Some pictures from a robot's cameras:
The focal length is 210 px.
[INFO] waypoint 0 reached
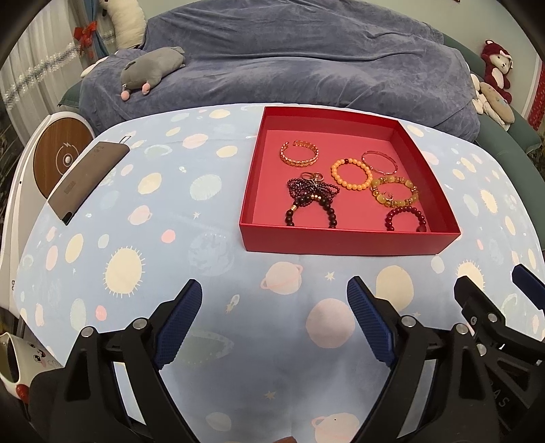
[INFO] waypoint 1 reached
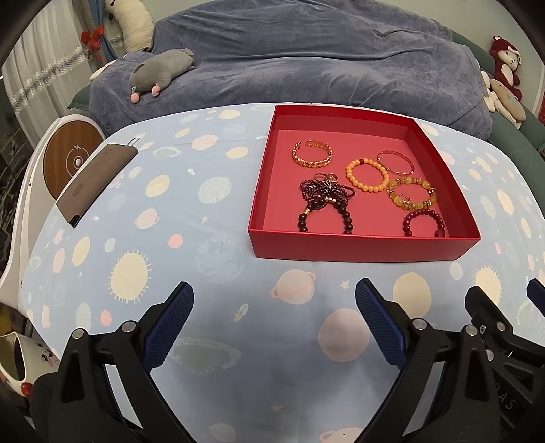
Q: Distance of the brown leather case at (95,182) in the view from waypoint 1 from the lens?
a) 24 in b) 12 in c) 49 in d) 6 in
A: b)
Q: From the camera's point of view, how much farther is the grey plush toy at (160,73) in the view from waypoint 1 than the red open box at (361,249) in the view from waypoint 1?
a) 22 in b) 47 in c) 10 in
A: a)
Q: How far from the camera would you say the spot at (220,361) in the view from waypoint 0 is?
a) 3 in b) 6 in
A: b)
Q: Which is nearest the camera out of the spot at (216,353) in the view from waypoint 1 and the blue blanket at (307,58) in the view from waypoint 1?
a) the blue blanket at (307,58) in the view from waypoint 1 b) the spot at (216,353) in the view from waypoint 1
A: b)
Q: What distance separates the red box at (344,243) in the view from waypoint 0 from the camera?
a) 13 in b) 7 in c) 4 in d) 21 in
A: b)
